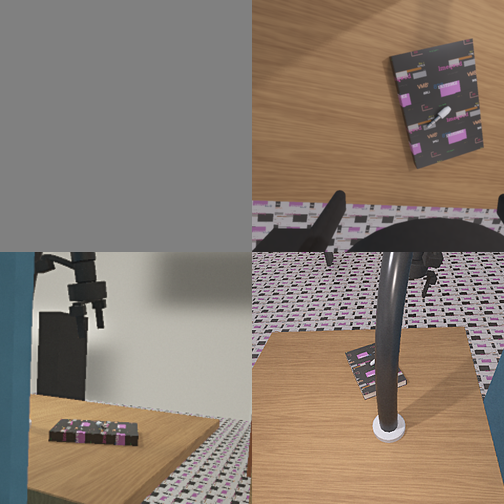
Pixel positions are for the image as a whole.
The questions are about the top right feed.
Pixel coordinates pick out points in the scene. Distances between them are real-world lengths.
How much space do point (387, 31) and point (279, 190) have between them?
1.083ft

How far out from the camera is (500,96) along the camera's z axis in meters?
0.395

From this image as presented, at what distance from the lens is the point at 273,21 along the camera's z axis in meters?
0.332

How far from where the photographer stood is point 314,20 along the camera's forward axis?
33.5 cm

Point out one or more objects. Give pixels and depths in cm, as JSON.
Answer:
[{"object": "plug", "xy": [440, 116], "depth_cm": 36.0}, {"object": "book", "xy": [434, 92], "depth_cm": 35.6}]

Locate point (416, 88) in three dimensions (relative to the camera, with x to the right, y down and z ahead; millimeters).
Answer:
(66, -64, 351)

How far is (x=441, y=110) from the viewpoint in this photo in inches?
14.24

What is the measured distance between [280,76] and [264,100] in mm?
45

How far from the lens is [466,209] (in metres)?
1.375

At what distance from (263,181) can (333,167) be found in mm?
114

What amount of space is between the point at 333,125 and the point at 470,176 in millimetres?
308

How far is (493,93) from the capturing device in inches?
15.43

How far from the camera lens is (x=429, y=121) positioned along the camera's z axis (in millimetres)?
370

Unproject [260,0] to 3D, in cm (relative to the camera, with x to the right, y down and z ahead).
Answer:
(-15.8, -17.2, 32.4)

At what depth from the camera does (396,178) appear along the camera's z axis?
424 millimetres
